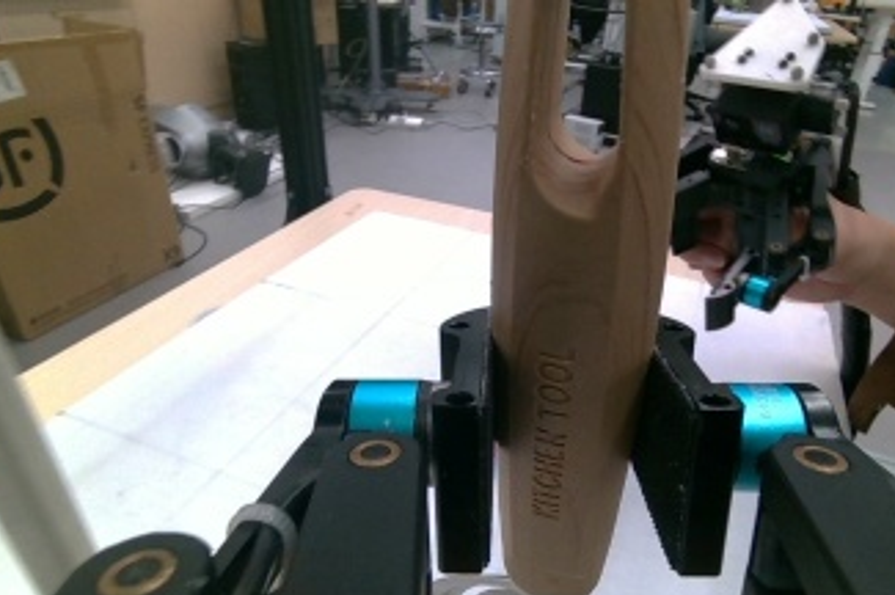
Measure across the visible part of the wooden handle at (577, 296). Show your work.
Actual span ≈ 2.4 cm
Endpoints: (495, 290), (659, 303)
Span in the image = √((659 - 495)² + (303 - 290)²) = 165 px
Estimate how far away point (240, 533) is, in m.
0.063
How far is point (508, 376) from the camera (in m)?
0.092
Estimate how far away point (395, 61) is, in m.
3.750
